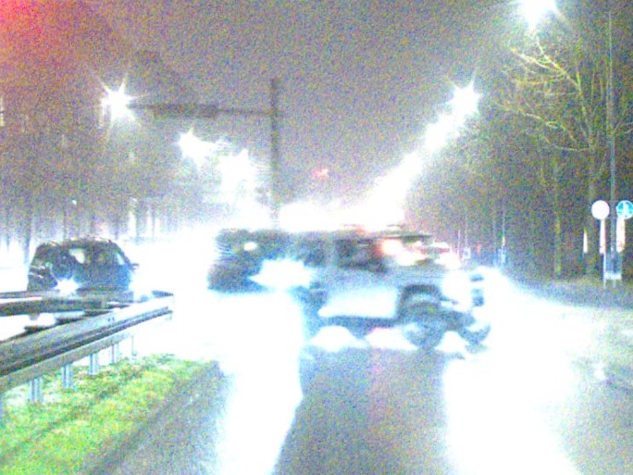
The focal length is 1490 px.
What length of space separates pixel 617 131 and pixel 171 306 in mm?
37675

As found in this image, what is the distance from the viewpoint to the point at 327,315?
915 inches

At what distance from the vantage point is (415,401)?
15329mm

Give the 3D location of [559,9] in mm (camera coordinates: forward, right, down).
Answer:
(57841, 9450, -8464)

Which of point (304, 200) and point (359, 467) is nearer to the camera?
point (359, 467)

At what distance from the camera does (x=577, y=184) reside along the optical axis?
5266 centimetres

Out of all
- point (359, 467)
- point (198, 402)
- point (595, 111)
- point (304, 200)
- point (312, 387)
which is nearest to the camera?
point (359, 467)

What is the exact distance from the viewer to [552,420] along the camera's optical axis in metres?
13.7

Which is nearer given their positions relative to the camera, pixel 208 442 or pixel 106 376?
pixel 208 442

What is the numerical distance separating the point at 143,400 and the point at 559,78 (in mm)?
46464

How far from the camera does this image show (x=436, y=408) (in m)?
14.6

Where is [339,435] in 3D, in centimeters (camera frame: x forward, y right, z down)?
(1244, 19, 157)

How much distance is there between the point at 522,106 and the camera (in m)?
56.6

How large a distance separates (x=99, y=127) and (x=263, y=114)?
16.4ft

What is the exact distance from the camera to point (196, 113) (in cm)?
4577

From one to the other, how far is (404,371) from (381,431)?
5.83 m

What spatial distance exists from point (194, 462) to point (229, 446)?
3.70ft

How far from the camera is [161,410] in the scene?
13100 millimetres

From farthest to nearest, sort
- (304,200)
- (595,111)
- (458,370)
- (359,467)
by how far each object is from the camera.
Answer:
(595,111), (304,200), (458,370), (359,467)

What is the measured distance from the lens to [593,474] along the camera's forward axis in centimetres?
1037

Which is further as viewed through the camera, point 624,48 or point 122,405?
point 624,48

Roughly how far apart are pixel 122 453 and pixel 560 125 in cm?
4365

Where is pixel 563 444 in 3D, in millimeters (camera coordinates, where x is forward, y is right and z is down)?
(12017, 1999, 1603)
